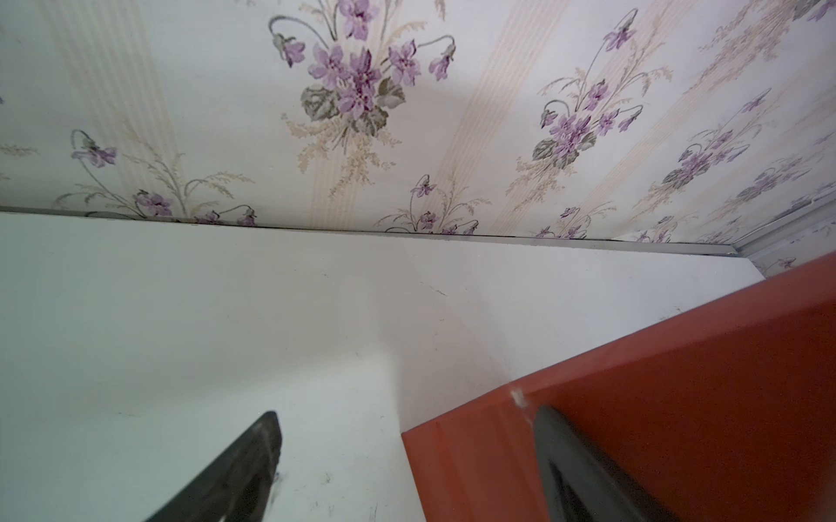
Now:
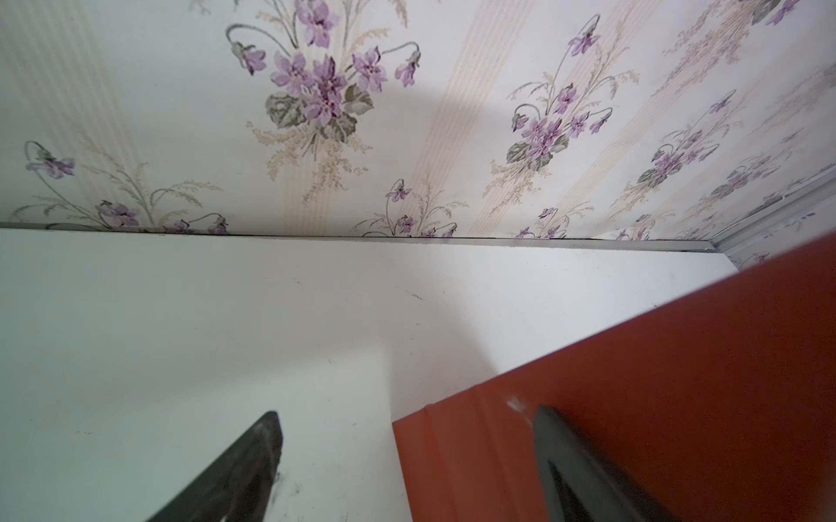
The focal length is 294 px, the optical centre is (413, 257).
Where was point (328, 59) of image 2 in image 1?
[365, 52]
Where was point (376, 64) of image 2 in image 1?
[411, 57]
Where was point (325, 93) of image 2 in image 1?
[359, 86]
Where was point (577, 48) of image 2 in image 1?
[612, 43]
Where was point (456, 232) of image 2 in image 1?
[477, 230]
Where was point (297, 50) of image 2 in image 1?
[335, 42]
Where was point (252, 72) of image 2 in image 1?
[291, 64]
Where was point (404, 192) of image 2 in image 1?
[429, 188]
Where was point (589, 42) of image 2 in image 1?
[625, 37]
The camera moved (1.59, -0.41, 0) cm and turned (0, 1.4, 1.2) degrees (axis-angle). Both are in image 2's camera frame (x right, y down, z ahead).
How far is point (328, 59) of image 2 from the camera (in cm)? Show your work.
In image 1: (365, 52)
Lens distortion: small, but non-square pixels can throw off triangulation
Depth: about 18.3 cm
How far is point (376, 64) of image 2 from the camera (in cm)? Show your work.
In image 1: (411, 57)
Lens distortion: small, but non-square pixels can throw off triangulation
Depth: about 19.4 cm
